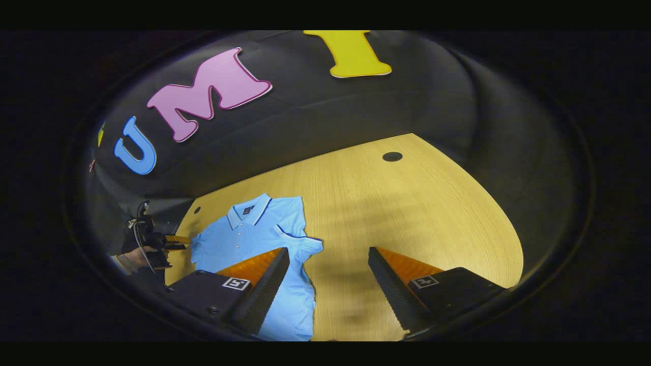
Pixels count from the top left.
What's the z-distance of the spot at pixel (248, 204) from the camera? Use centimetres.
Maybe 49.0 centimetres.

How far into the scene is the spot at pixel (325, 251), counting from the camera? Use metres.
0.292 metres.

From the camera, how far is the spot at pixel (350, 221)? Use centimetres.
Approximately 32.8 centimetres.

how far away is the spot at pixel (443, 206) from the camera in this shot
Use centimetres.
Roughly 27.1 centimetres from the viewpoint.

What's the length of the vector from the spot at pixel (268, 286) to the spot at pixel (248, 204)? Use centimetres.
46.4 centimetres or so.

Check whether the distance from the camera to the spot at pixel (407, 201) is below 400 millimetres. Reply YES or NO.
YES

